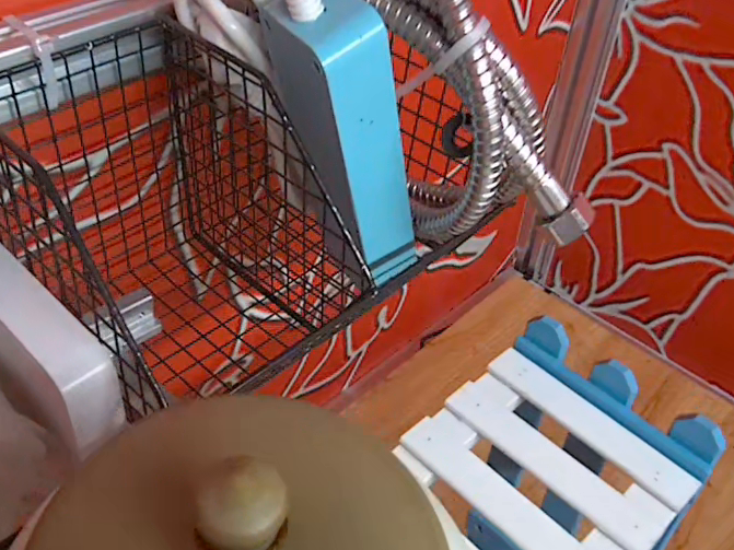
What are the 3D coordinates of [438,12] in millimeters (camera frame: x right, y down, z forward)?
(28, -101, 316)

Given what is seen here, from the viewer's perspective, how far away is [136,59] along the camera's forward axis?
1.191ft

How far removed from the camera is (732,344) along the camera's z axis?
81.1 cm

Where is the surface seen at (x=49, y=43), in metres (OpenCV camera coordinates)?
(-0.142, -0.096, 0.321)

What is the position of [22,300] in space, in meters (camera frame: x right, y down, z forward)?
(-0.141, 0.010, 0.287)

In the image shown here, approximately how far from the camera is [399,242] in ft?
1.264

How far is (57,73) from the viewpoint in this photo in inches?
13.13

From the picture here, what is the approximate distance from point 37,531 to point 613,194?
776 millimetres

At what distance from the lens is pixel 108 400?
0.275 m

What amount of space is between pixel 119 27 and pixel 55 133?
6.0 centimetres

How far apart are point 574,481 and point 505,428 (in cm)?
3.6

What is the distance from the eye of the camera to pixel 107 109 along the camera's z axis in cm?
38.3

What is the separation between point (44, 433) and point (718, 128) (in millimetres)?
682

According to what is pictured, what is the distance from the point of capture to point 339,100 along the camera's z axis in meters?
0.306

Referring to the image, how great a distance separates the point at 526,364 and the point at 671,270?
52.5cm

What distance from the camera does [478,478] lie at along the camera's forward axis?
1.031 feet

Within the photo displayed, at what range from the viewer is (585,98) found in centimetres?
81.5
